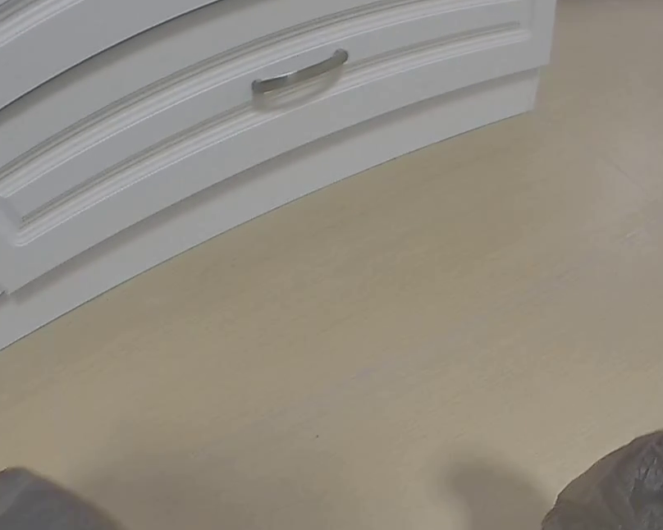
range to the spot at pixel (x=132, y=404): 384 millimetres
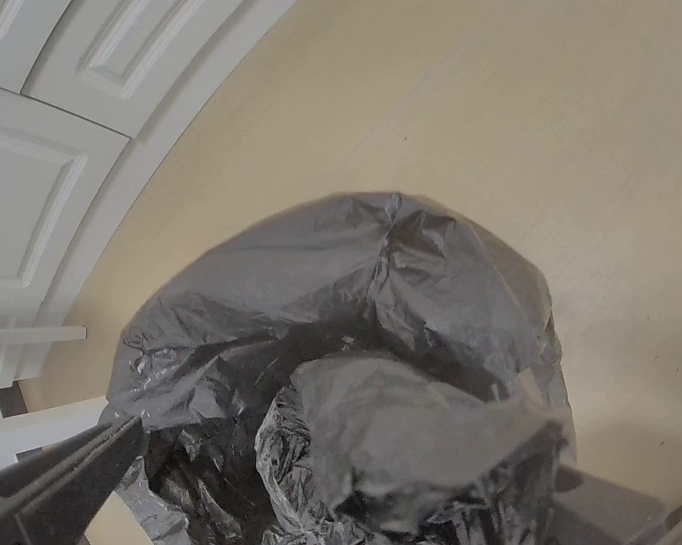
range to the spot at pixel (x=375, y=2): 355 millimetres
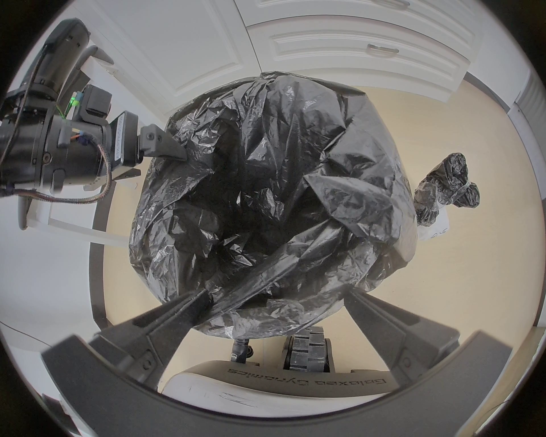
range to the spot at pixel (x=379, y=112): 341 millimetres
